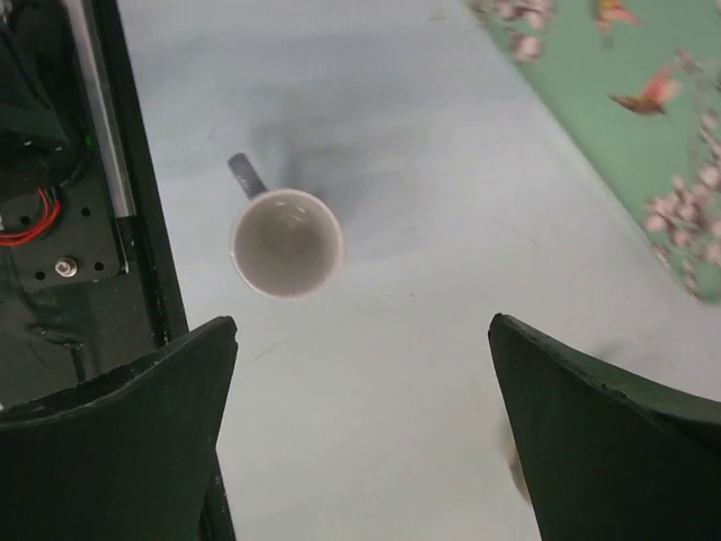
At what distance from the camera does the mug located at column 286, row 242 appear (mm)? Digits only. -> 341
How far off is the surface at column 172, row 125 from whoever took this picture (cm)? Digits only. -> 32.1
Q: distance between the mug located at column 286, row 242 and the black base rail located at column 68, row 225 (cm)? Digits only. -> 15.3
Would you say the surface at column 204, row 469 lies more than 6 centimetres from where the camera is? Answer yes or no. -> yes
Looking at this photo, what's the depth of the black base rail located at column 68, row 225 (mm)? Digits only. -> 308
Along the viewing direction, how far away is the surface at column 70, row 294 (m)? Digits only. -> 0.320
